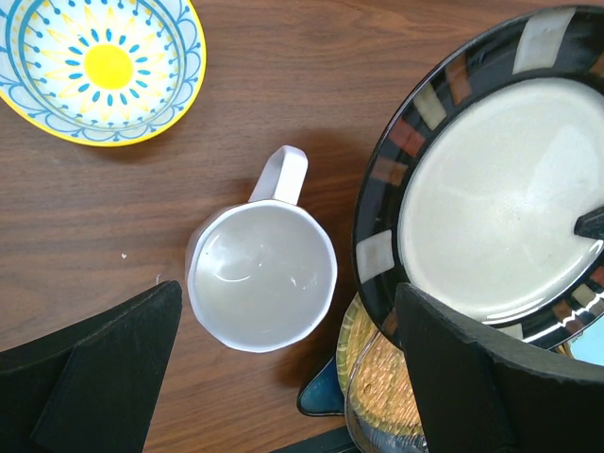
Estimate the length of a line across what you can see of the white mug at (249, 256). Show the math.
Actual span ≈ 7.7 cm
Edges: (186, 275), (326, 234)
Span in pixels = sqrt((326 - 186)^2 + (275 - 234)^2) = 146 px
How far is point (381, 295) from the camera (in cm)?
21.9
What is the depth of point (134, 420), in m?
0.106
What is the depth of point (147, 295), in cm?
12.1
